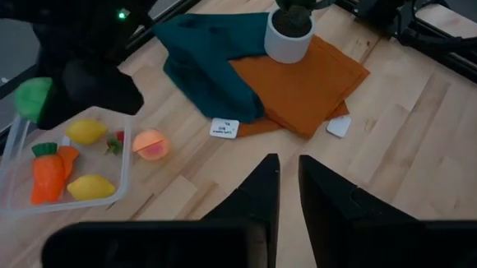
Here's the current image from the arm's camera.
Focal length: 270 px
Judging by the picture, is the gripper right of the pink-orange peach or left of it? right
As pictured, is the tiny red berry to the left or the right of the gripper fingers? left
